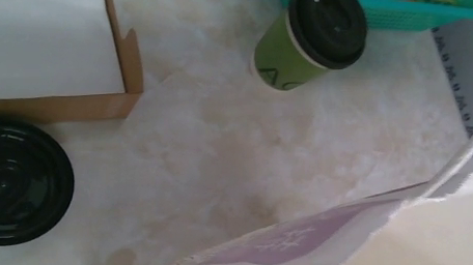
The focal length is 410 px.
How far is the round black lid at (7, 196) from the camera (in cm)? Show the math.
True size ≈ 9.0 cm
Opposite edges: (7, 118), (7, 244)
Size in pixels = 244 - 118 = 126 px
Distance from the camera = focal length · true size / size in pixels = 410 · 9.0 / 126 = 29.3 cm
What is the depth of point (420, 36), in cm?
66.7
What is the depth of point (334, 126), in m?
0.52
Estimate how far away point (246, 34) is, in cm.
47.4
